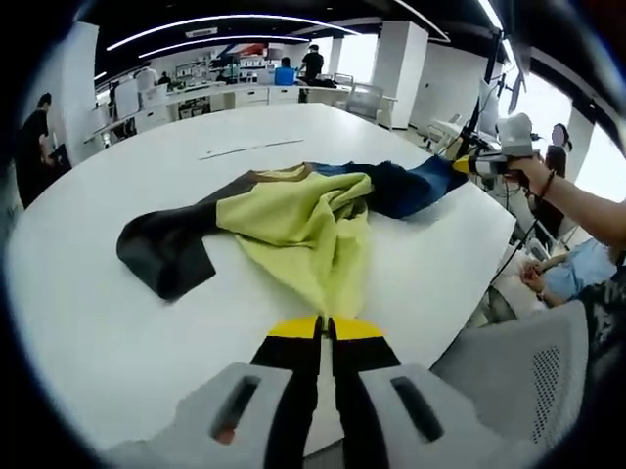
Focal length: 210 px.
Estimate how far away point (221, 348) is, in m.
0.161
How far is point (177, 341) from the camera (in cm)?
15.2
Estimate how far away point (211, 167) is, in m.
0.403
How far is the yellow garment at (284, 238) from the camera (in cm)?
27.9
